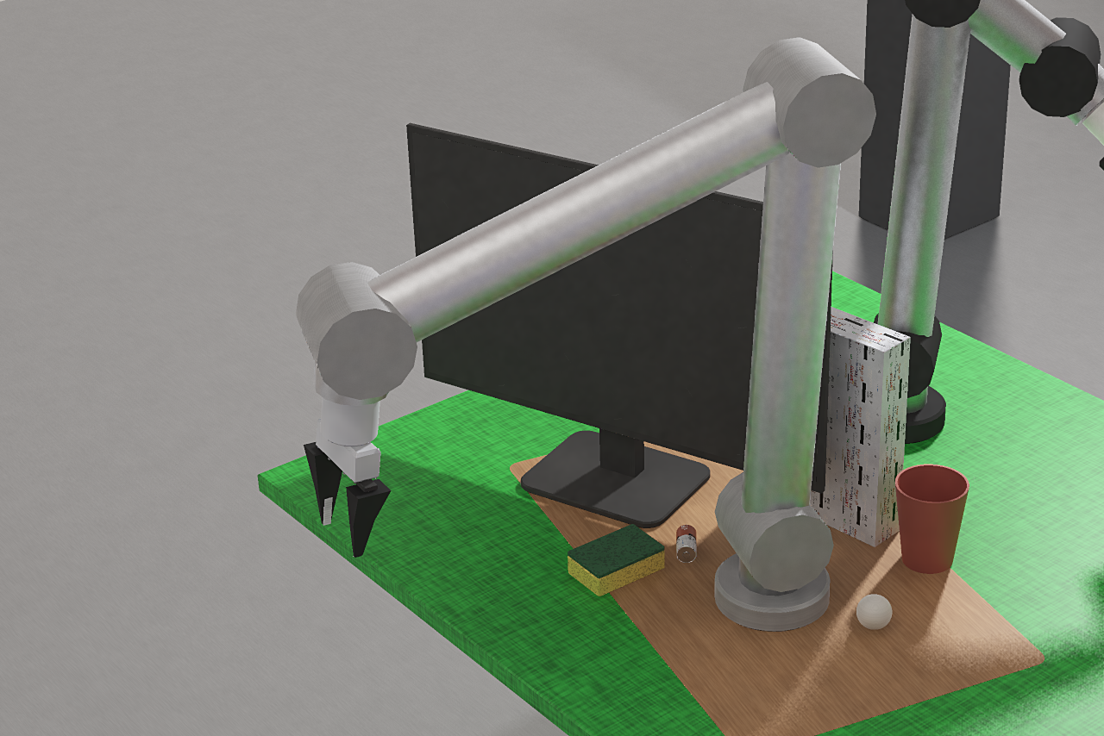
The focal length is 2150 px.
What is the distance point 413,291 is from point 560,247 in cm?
16.3

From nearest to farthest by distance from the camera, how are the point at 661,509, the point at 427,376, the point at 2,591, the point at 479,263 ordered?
the point at 479,263, the point at 661,509, the point at 427,376, the point at 2,591

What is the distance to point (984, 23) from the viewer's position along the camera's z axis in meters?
2.699

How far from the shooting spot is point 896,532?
2775mm

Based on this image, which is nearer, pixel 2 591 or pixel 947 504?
pixel 947 504

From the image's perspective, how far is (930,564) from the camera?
2.684m

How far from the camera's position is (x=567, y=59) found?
20.020 ft

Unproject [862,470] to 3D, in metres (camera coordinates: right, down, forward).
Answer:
(0.393, 0.129, 2.711)

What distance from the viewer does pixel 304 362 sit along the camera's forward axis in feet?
15.056

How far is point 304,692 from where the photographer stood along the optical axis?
358.6 centimetres

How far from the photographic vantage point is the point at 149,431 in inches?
171.51

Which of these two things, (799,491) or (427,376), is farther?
(427,376)

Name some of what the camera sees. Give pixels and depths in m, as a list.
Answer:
- sponge (616, 559): 2.684 m
- cup (930, 515): 2.638 m

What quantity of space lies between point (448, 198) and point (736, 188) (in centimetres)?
252.9

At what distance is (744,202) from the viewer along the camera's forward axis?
2.590 meters

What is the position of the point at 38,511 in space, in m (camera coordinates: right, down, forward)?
(-0.982, 0.275, 4.106)

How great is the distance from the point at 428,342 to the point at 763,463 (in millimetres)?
642

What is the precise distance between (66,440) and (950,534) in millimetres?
2229
